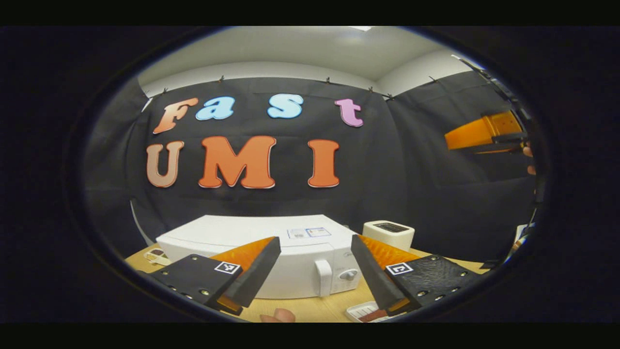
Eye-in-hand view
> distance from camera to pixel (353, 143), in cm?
86.0 centimeters
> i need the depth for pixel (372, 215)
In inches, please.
35.0 inches
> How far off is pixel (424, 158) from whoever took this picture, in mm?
811 millimeters
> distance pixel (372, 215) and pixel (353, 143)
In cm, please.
51.6 centimeters
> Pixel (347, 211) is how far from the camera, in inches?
33.2 inches
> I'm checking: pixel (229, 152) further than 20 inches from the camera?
Yes
